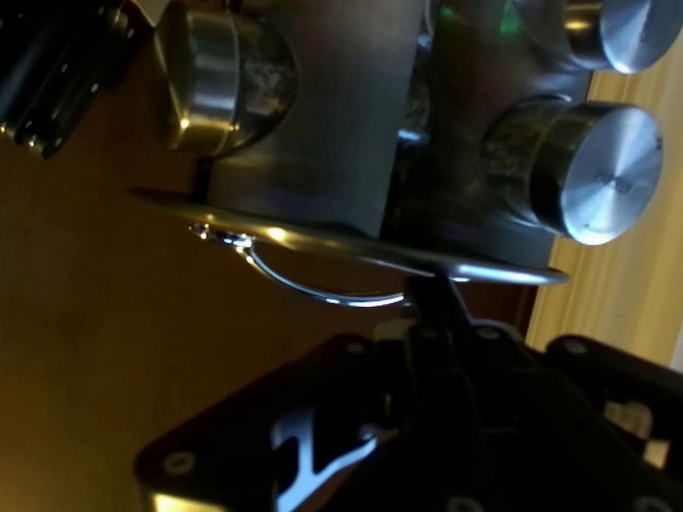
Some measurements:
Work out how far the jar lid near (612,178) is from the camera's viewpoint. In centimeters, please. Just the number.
15.9
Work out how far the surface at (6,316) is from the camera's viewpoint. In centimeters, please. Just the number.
41.0
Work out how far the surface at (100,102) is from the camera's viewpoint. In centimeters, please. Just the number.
39.6
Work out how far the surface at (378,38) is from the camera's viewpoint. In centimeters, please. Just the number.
14.9
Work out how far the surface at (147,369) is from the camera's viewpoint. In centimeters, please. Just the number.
42.5
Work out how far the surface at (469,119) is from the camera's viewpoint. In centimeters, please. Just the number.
17.3
